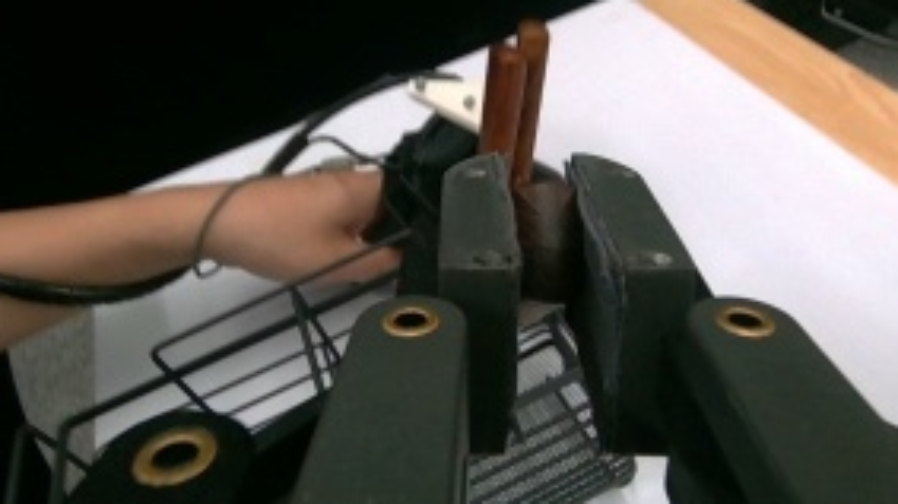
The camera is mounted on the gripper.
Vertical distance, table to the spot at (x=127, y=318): 0.0 cm
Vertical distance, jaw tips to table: 25.7 cm
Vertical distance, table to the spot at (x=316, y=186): 9.3 cm
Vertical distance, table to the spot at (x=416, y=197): 9.2 cm
